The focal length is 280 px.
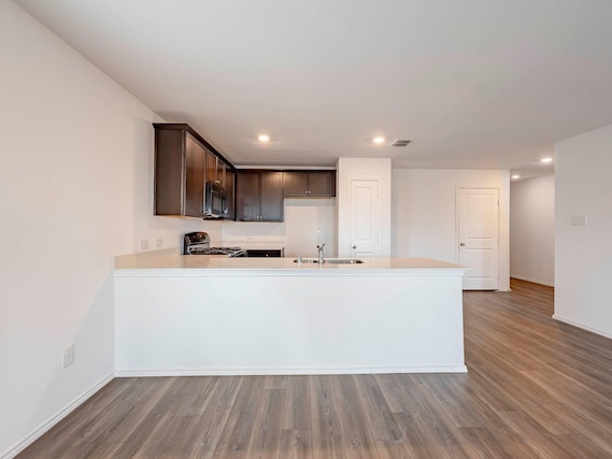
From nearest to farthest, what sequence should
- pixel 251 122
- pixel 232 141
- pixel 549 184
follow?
pixel 251 122 → pixel 232 141 → pixel 549 184

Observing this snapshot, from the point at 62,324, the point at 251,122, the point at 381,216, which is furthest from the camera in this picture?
the point at 381,216

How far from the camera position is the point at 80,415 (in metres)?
1.90

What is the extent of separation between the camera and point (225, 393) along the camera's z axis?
2.13m

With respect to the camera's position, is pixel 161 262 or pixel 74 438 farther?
pixel 161 262

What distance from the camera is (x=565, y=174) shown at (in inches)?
145

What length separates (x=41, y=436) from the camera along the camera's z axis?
1.70 m

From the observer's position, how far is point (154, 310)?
240cm

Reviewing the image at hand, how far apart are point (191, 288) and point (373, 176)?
3338mm

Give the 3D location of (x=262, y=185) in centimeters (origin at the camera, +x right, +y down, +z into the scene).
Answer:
(-77, -80, 511)

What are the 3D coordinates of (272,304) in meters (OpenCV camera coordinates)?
(-0.28, 0.65, 2.43)

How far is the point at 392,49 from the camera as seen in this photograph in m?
1.82

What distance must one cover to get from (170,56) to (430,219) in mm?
4968

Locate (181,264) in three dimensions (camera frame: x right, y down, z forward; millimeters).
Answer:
(-1126, 321, 2576)

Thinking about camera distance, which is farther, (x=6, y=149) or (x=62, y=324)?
(x=62, y=324)

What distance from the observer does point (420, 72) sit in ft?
6.83

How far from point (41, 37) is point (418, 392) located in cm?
343

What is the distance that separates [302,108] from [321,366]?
7.78 feet

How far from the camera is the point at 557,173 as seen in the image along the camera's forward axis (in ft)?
12.4

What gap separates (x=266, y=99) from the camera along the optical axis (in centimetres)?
256

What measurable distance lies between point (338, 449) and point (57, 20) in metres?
2.92

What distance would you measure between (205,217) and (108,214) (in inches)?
66.1
